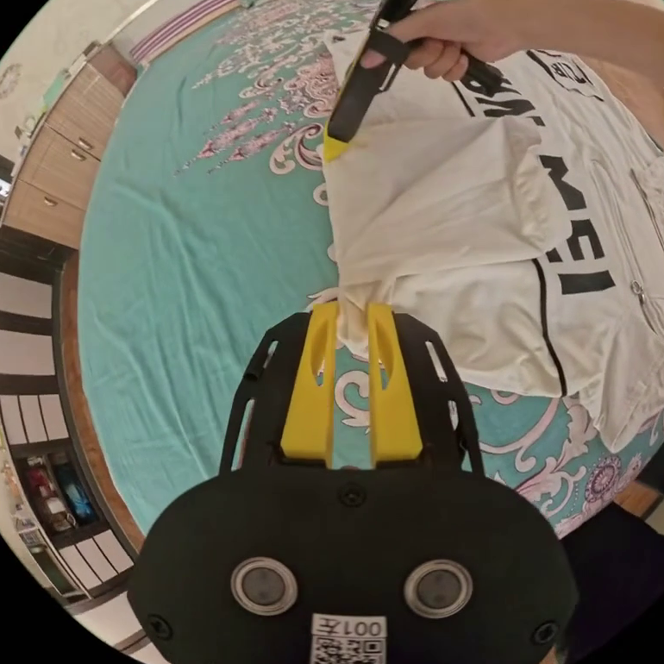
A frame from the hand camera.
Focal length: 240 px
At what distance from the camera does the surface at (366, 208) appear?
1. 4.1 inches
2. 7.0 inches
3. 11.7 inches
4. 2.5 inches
2
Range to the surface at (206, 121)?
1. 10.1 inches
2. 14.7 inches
1
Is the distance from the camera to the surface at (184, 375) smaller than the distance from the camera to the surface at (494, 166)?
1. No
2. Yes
1
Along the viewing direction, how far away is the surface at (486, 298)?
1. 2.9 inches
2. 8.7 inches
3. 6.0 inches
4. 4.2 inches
3
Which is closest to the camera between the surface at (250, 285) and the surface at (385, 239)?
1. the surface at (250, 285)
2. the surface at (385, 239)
2
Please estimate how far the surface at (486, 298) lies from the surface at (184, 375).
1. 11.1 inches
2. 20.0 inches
1
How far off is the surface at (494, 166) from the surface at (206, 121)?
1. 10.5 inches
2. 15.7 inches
2
